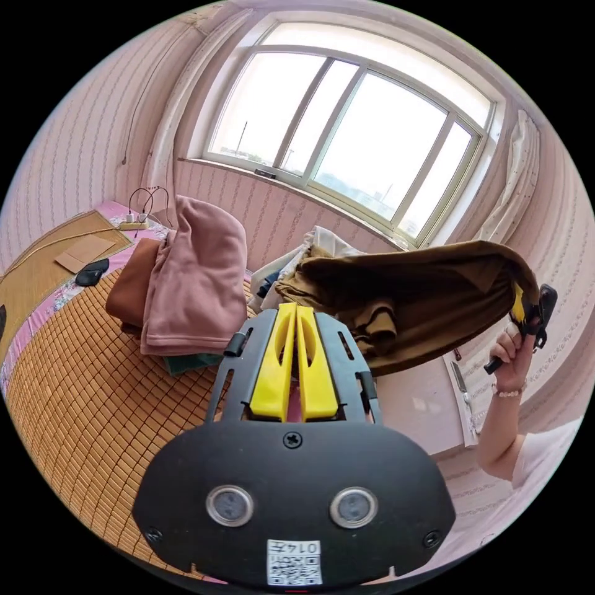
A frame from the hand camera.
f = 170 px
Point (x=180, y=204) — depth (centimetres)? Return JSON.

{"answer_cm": 27.9}

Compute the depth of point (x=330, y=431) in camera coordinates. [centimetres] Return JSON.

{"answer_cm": 4.8}

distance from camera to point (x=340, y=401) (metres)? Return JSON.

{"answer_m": 0.064}

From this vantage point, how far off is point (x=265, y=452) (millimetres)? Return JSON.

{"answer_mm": 42}

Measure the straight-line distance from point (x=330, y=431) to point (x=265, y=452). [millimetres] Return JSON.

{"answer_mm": 22}

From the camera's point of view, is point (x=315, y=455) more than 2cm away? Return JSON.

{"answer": true}

